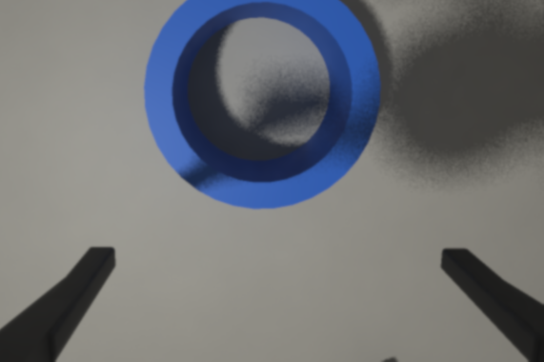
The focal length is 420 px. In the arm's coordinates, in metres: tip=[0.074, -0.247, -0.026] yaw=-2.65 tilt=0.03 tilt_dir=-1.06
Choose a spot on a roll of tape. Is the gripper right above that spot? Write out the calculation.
Roll of tape: at (337, 122)
Going straight down, the gripper lands at: (268, 206)
Gap right in the picture ~ 0.032 m
Gap up in the picture ~ 0.035 m
Picture right, in the arm's axes = (cos(yaw), sin(yaw)) = (cos(-2.65), sin(-2.65)) = (-0.882, -0.472)
Picture up, in the arm's axes = (-sin(yaw), cos(yaw)) = (0.472, -0.882)
Move = gap right * picture right + gap up * picture up = 0.032 * (-0.882, -0.472) + 0.035 * (0.472, -0.882) = (-0.012, -0.046) m
Goal = tip + move = (0.074, -0.247) + (-0.012, -0.046) = (0.062, -0.293) m
Length of the move = sqrt((-0.012)**2 + (-0.046)**2) = 0.048 m
Lined up (within 0.02 m)? 0.048 >= 0.02, so no
